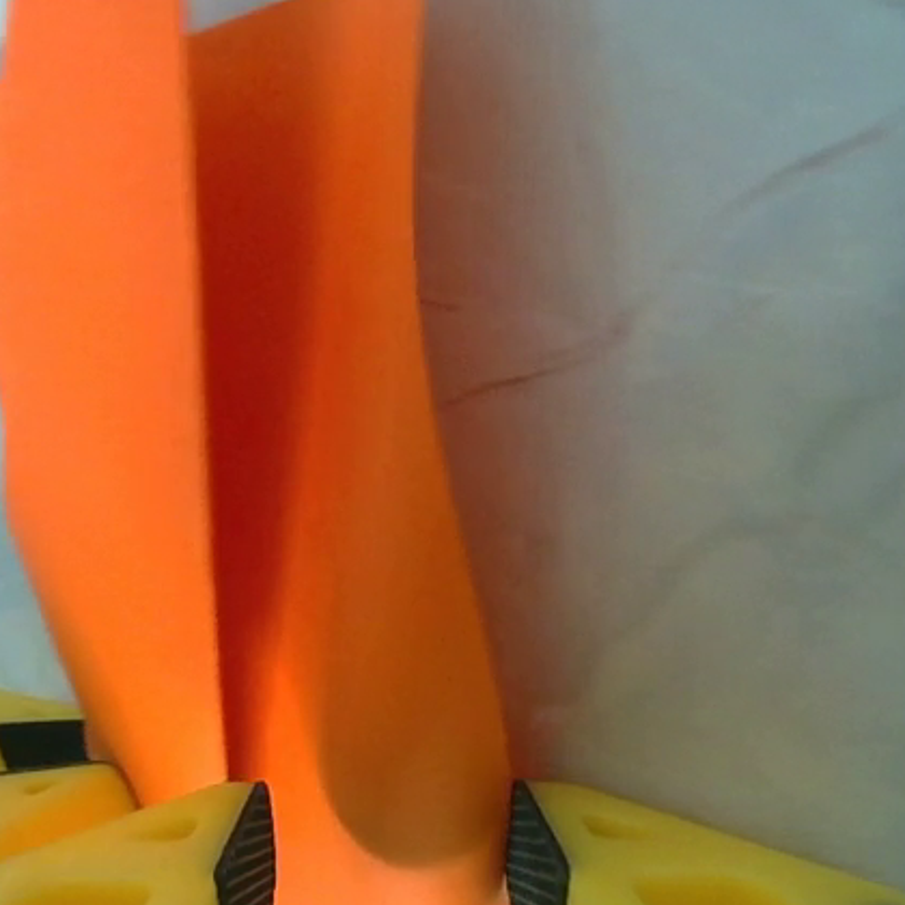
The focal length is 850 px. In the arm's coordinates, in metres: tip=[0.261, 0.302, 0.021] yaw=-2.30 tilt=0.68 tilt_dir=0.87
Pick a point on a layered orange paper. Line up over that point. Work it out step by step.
Layered orange paper: pixel (173, 216)
Spot straight below the gripper: (415, 798)
Gap right in the image ≈ -0.035 m
Gap up in the image ≈ 0.060 m
Image right, in the arm's axes = (cos(yaw), sin(yaw)) = (cos(-2.30), sin(-2.30)) = (-0.666, -0.746)
Image up, in the arm's axes = (-sin(yaw), cos(yaw)) = (0.746, -0.666)
Move = gap right × image right + gap up × image up = -0.035 × (-0.666, -0.746) + 0.060 × (0.746, -0.666) = (0.068, -0.014) m
New position = tip + move = (0.261, 0.302) + (0.068, -0.014) = (0.329, 0.288) m
Length of the move = √(0.068² + (-0.014)²) = 0.069 m
Lined up before the move (within 0.02 m)? 0.069 ≥ 0.02, so no
